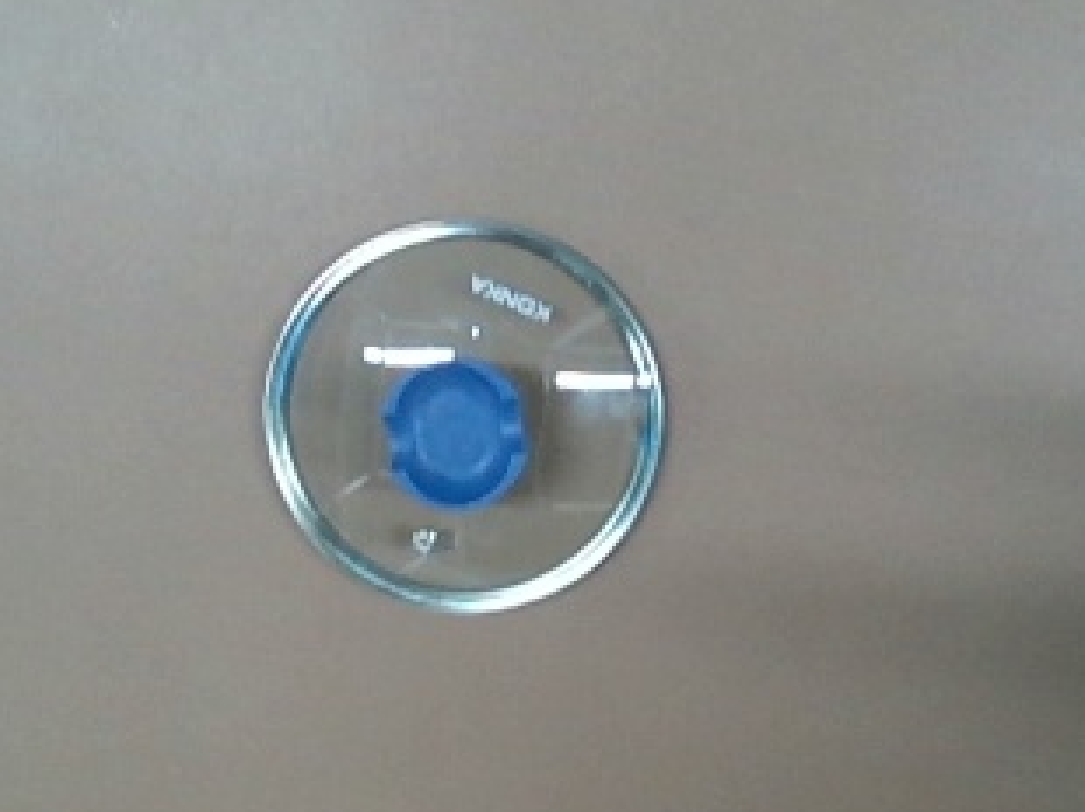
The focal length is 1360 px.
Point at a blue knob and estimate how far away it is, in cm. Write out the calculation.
Pixel: (456, 414)
Edge pixels: (444, 362), (469, 510)
Apparent size = √((469 − 444)² + (510 − 362)²) = 150 px
Physical size ≈ 6.0 cm
Depth = focal length × physical size ÷ apparent size = 1360 × 6.0 ÷ 150 = 54.4 cm
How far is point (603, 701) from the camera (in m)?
0.615
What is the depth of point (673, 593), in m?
0.607
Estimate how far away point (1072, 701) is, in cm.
61.2
